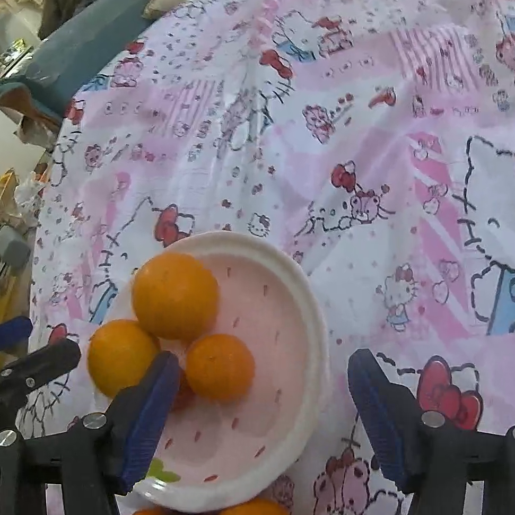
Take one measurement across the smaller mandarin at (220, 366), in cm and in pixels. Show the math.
Actual span ≈ 4.3 cm
Edge pixels: (220, 333), (220, 401)
Span in the image = 401 − 333 = 68 px
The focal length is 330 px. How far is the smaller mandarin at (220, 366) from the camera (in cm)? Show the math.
Depth = focal length × actual span / span in the image = 330 × 4.3 / 68 = 20.9 cm
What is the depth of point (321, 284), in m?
0.21
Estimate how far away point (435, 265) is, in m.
0.17
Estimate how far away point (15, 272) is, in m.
1.46
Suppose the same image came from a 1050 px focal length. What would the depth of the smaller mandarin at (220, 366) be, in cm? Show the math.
Depth = focal length × actual span / span in the image = 1050 × 4.3 / 68 = 66.4 cm
